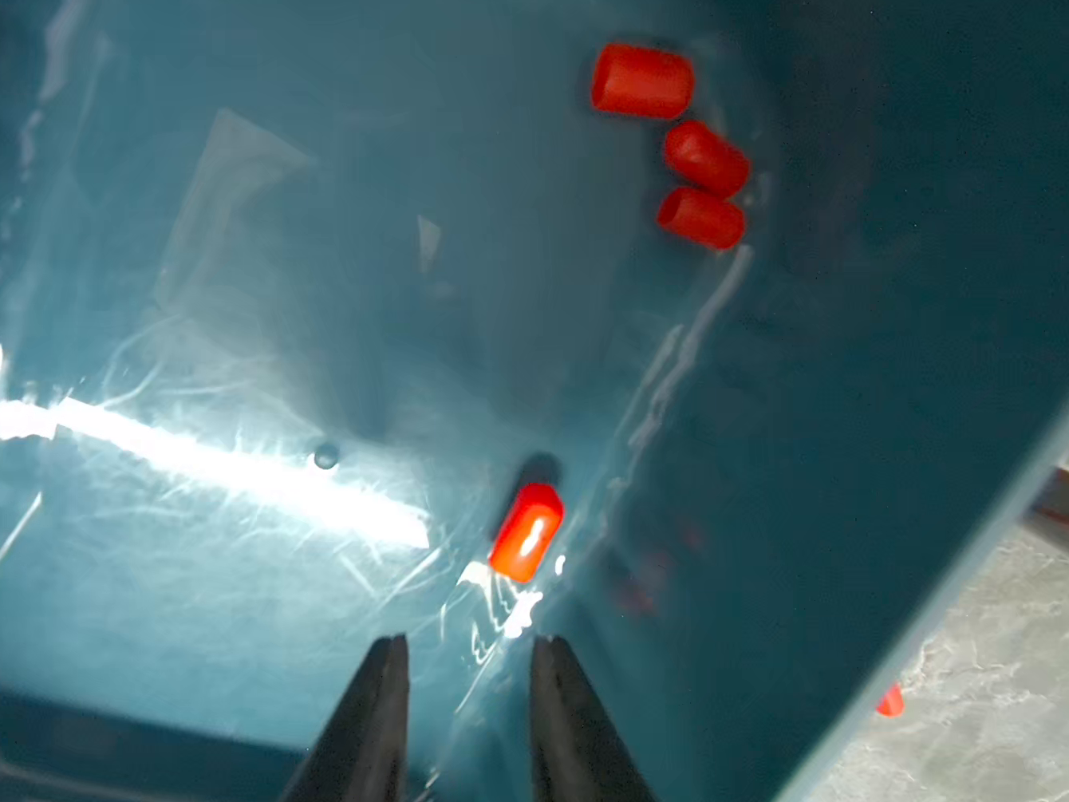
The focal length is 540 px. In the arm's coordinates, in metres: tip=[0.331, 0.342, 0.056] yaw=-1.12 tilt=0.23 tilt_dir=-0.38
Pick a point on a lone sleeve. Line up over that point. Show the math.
Lone sleeve: pixel (527, 531)
Where the gripper would land: (439, 530)
Offset right in the picture ~ 0.021 m
Offset up in the picture ~ 0.002 m
Picture right, in the arm's axes = (cos(yaw), sin(yaw)) = (cos(-1.12), sin(-1.12)) = (0.436, -0.900)
Picture up, in the arm's axes = (-sin(yaw), cos(yaw)) = (0.900, 0.436)
Move = offset right * picture right + offset up * picture up = 0.021 * (0.436, -0.900) + 0.002 * (0.900, 0.436) = (0.011, -0.018) m
Target = tip + move = (0.331, 0.342) + (0.011, -0.018) = (0.342, 0.324) m
Length of the move = sqrt(0.011**2 + (-0.018)**2) = 0.021 m
Already lined up (within 0.02 m)? 0.021 >= 0.02, so no
